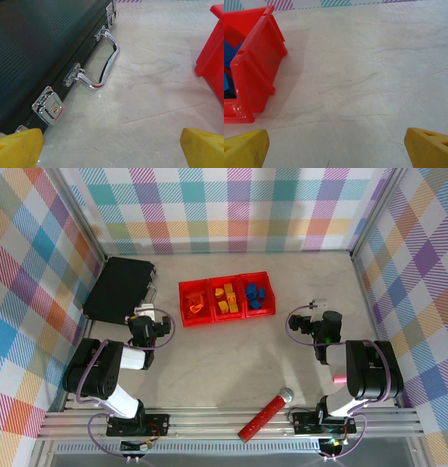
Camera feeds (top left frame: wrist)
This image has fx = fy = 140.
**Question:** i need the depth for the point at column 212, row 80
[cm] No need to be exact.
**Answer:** Approximately 17 centimetres

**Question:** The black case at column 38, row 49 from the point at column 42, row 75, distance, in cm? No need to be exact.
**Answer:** Approximately 4 centimetres

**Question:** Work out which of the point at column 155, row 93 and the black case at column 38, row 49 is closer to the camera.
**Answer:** The black case at column 38, row 49

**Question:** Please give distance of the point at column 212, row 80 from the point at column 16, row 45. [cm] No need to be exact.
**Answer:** Approximately 24 centimetres

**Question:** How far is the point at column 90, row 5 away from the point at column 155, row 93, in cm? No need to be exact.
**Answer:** Approximately 16 centimetres

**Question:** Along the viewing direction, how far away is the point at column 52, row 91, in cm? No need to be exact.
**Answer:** Approximately 14 centimetres

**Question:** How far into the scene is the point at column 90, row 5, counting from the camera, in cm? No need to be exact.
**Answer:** Approximately 20 centimetres

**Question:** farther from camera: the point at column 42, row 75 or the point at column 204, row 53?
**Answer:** The point at column 204, row 53

